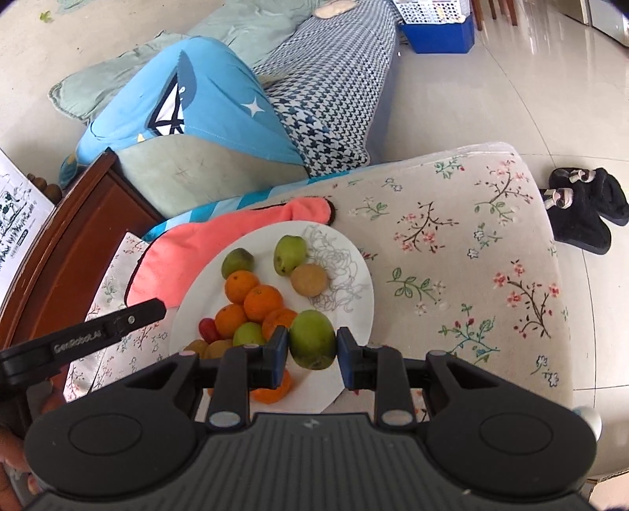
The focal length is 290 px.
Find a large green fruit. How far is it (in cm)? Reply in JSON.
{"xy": [313, 338], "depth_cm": 12.8}
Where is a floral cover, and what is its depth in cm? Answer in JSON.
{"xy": [452, 244], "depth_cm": 21.7}
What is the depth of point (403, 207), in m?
0.263
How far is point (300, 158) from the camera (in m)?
0.395
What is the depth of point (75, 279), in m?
0.367
